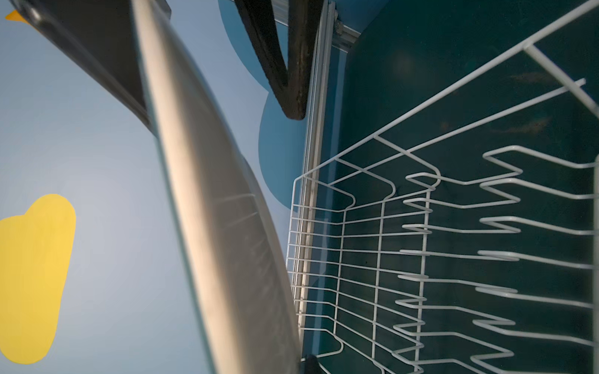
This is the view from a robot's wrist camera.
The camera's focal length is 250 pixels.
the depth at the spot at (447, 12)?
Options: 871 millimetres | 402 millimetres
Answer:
402 millimetres
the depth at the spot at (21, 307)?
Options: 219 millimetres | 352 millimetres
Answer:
352 millimetres
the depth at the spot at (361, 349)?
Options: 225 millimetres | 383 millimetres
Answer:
383 millimetres
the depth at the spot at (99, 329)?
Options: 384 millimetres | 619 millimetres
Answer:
384 millimetres
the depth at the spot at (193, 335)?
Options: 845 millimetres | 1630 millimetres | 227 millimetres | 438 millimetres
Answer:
438 millimetres
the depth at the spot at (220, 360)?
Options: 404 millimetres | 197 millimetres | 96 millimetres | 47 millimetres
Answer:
47 millimetres
